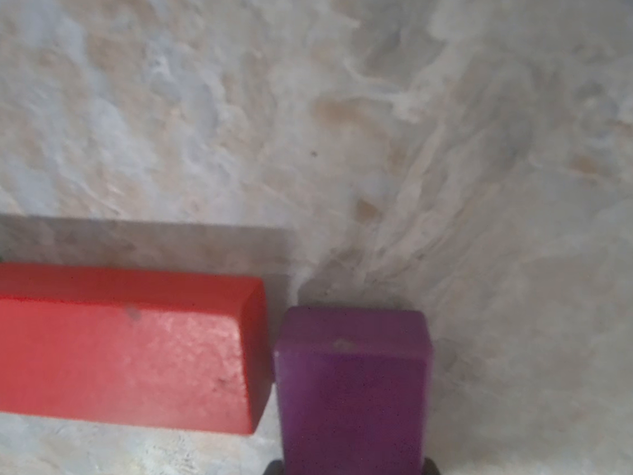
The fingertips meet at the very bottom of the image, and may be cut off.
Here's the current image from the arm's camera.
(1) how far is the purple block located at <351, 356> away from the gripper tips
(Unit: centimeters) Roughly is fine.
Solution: 4 cm
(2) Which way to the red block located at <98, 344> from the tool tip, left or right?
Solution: Left
